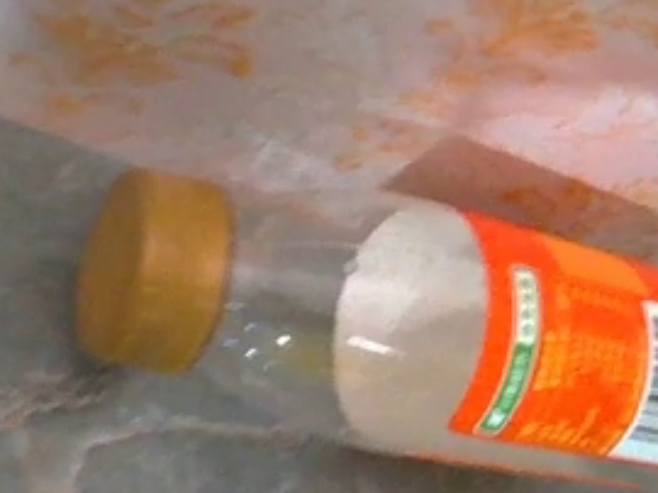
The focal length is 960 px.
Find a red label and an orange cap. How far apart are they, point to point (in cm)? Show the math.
Red label: pixel (605, 362), depth ≈ 20.9 cm
Orange cap: pixel (162, 240), depth ≈ 17.7 cm
Difference in the image plane ≈ 9.9 cm
Depth difference = 20.9 - 17.7 = 3.2 cm
Straight-line distance = √(difference in the image plane² + depth difference²) = √(9.9² + 3.2²) = 10.4 cm
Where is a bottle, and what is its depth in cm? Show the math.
Pixel: (400, 325)
Opposite edges: (383, 450), (444, 206)
Size in the image = √((444 - 383)² + (450 - 206)²) = 252 px
Actual size ≈ 5.5 cm
Distance from the camera = focal length · actual size / size in the image = 960 · 5.5 / 252 = 21.0 cm
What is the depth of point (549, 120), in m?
0.230
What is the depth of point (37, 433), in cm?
19.5
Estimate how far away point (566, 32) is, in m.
0.205
